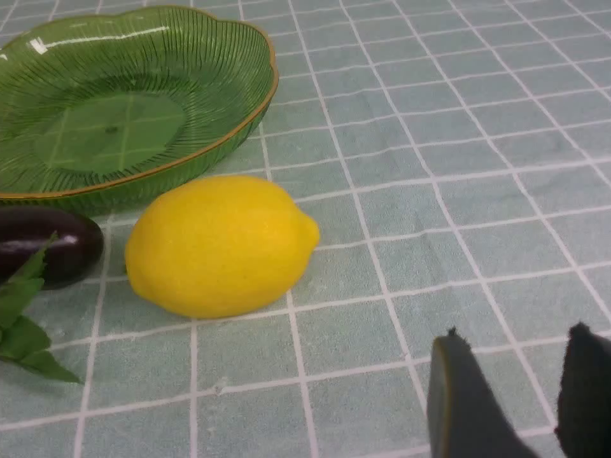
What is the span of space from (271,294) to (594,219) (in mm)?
182

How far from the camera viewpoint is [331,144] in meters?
0.39

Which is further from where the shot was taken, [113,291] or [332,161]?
[332,161]

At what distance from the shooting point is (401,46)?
1.610ft

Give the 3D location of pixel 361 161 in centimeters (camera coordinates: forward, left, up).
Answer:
(37.3, -3.6, 4.4)

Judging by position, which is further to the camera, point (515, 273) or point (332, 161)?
point (332, 161)

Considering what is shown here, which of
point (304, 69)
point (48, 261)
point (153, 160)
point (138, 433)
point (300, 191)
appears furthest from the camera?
point (304, 69)

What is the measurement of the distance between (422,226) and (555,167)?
0.10 m

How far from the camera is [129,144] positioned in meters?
0.41

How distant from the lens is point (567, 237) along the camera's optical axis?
1.011 feet

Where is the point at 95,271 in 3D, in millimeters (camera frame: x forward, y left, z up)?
(312, 115, -23)

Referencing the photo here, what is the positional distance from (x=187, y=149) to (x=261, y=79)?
0.08 m

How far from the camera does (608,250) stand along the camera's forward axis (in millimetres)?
299

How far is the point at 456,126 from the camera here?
0.39m

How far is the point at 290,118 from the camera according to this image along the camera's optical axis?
0.42 meters

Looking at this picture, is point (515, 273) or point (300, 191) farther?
point (300, 191)

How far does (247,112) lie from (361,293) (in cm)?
17.7

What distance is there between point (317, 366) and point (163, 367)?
0.07 meters

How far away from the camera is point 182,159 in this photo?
0.33m

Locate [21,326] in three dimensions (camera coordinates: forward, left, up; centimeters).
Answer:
(25.8, 12.8, -4.4)

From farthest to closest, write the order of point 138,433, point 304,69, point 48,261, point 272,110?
point 304,69, point 272,110, point 48,261, point 138,433

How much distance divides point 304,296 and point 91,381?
107 millimetres

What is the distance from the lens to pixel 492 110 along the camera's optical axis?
40.6 centimetres
